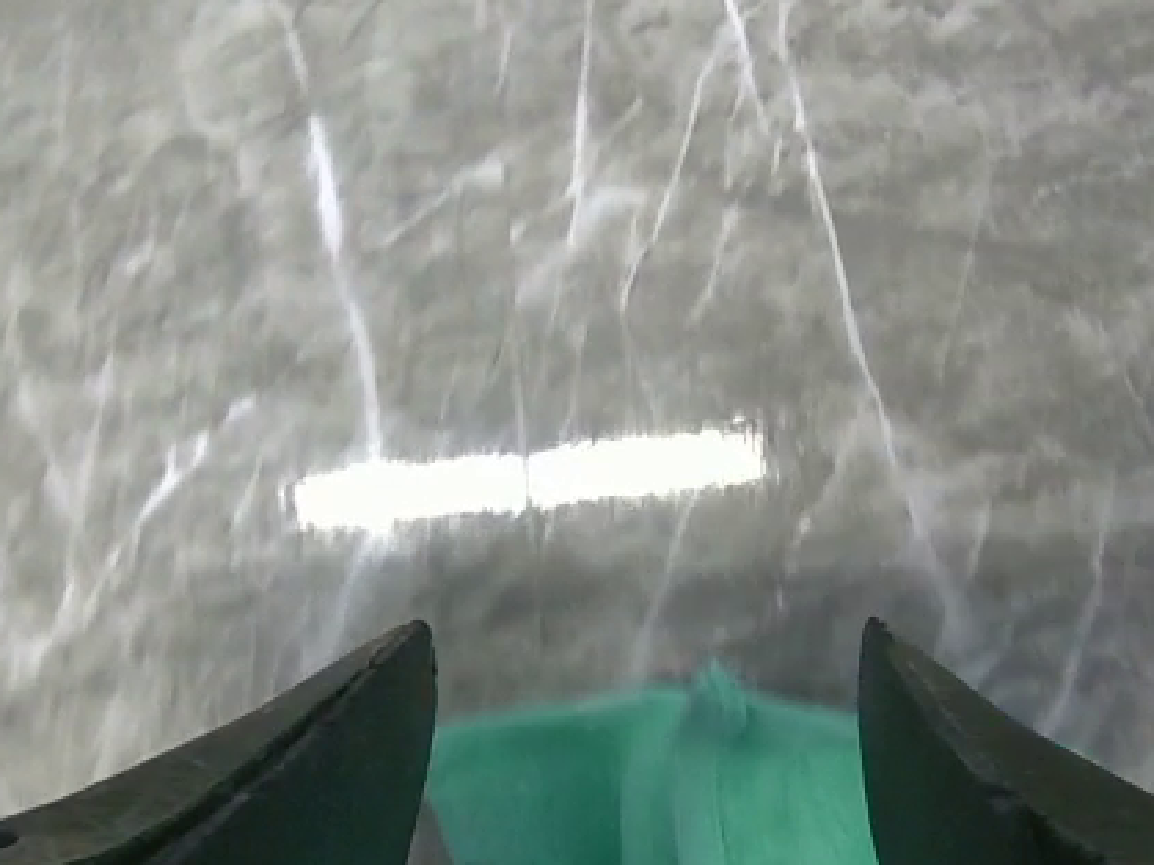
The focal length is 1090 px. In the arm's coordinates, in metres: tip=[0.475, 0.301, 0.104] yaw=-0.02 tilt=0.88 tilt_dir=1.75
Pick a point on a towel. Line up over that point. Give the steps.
Towel: pixel (673, 830)
Going straight down, the gripper lands at: (751, 603)
Error right in the image: about -0.013 m
Error up in the image: about -0.045 m
Image right, in the arm's axes = (cos(yaw), sin(yaw)) = (cos(-0.02), sin(-0.02)) = (1.000, -0.020)
Image up, in the arm's axes = (-sin(yaw), cos(yaw)) = (0.020, 1.000)
Move = error right * image right + error up * image up = -0.013 * (1.000, -0.020) + (-0.045) * (0.020, 1.000) = (-0.014, -0.045) m
New position = tip + move = (0.475, 0.301) + (-0.014, -0.045) = (0.461, 0.256) m
Length of the move = sqrt((-0.014)^2 + (-0.045)^2) = 0.047 m
Lined up already (within 0.02 m)? 0.047 >= 0.02, so no
